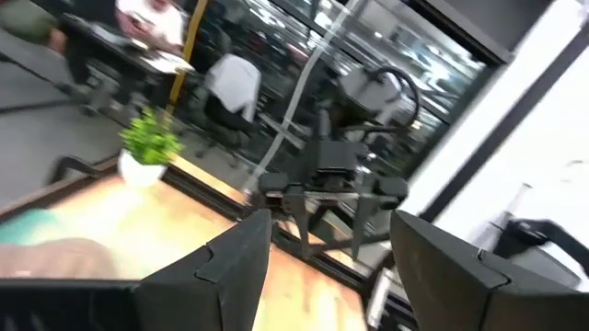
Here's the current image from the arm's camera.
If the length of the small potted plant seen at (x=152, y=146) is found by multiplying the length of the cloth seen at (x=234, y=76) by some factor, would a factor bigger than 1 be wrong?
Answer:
Yes
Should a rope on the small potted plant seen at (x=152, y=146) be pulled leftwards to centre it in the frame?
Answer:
No
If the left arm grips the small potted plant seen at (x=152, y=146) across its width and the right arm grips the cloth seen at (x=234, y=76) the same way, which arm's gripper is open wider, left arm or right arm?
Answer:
Right arm
